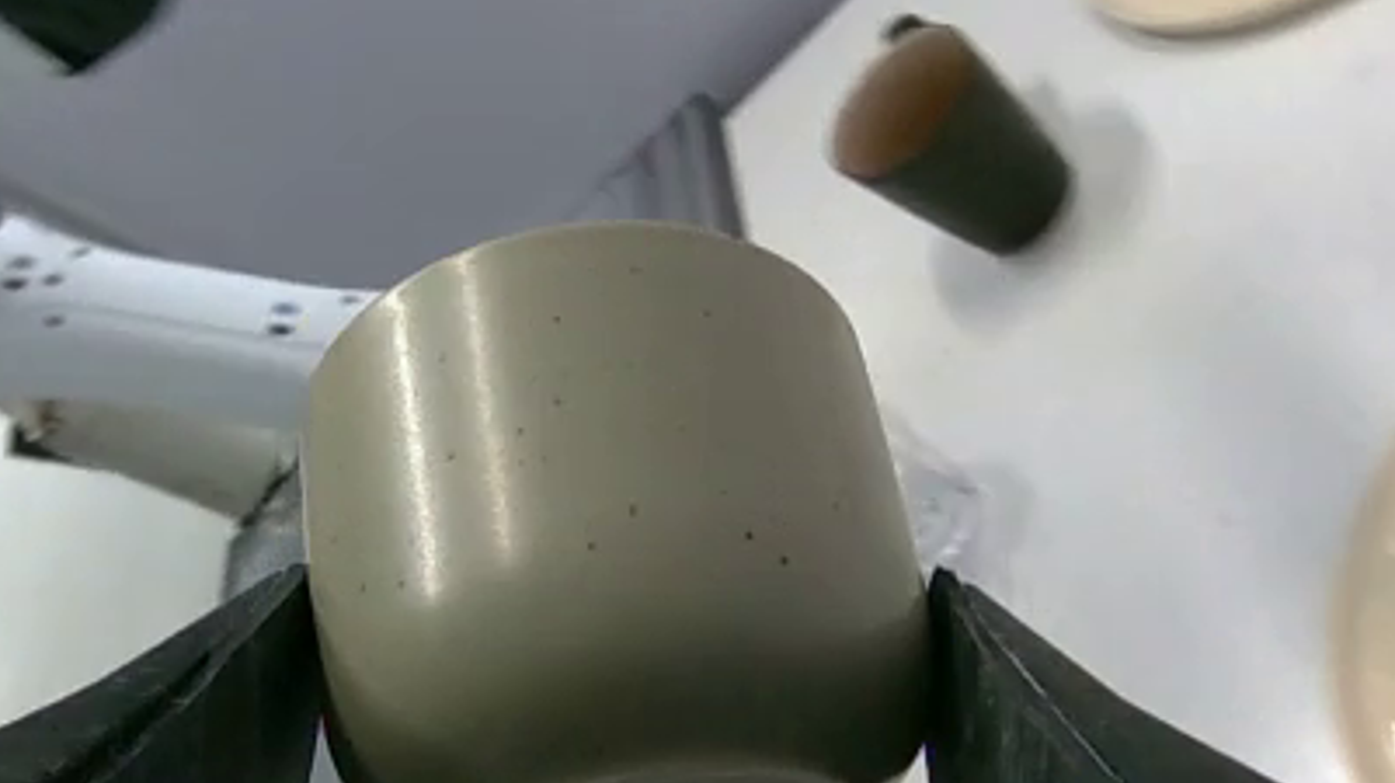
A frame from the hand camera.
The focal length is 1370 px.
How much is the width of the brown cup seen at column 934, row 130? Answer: 5.9 centimetres
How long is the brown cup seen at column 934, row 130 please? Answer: 9.4 centimetres
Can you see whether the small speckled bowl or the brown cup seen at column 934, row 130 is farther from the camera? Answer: the brown cup
